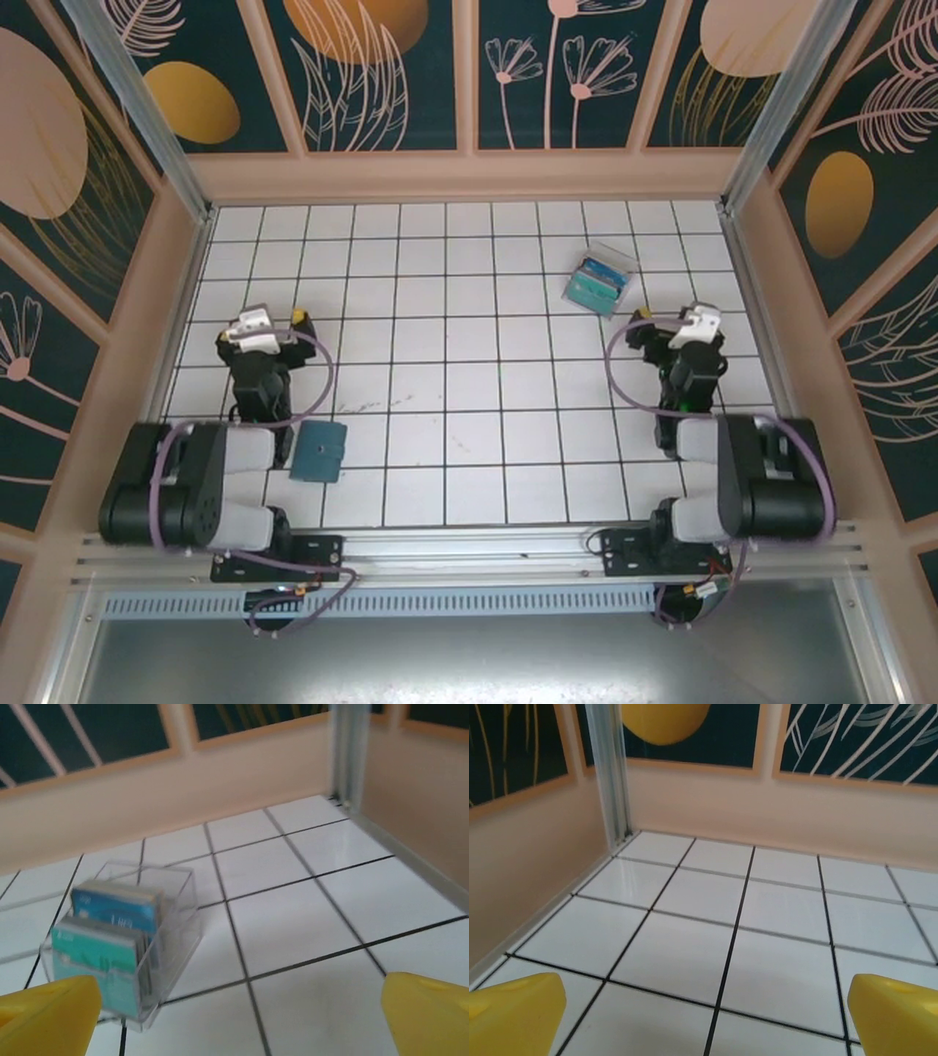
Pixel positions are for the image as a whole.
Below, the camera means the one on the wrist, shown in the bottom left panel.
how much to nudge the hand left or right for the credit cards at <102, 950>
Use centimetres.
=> Left: 10.1 cm
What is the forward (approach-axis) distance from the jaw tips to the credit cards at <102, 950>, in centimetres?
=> 10.3 cm
